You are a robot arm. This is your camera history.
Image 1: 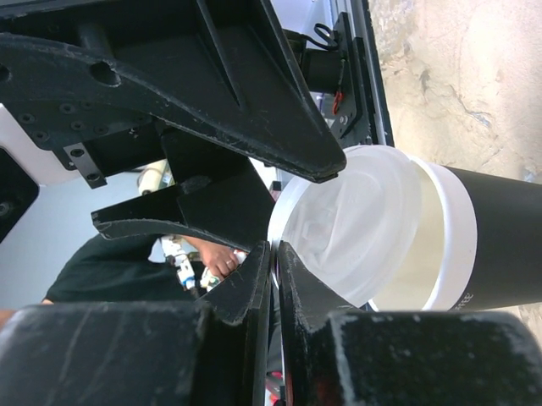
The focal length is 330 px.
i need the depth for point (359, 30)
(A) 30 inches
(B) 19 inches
B
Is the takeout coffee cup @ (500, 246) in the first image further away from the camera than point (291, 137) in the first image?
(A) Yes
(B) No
A
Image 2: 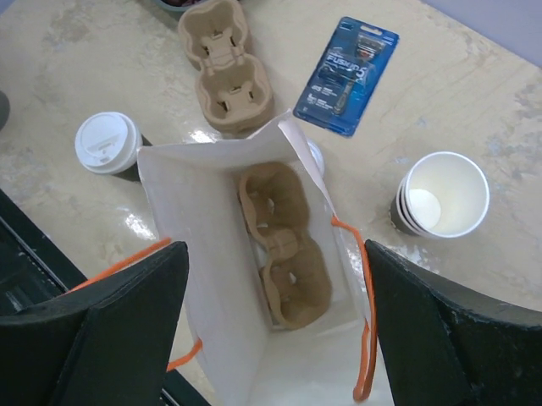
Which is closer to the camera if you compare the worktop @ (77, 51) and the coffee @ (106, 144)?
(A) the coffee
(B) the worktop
A
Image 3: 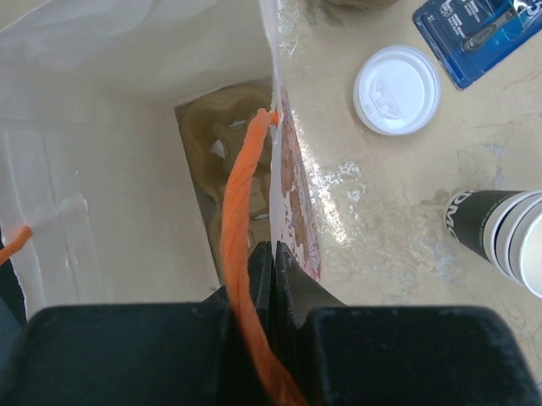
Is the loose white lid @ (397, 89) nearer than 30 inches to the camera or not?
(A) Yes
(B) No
A
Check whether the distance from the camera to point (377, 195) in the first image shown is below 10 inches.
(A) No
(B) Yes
B
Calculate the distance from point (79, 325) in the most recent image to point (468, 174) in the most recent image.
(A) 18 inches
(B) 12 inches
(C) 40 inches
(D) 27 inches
A
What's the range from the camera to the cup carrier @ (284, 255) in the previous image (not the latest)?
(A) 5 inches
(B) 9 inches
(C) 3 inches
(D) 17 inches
D
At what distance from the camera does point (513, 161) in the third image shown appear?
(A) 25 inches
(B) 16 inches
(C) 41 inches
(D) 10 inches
B
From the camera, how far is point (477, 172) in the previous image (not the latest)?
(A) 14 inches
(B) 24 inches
A
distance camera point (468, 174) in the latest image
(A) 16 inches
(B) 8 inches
A
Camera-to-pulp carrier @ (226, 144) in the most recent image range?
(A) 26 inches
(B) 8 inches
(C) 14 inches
C
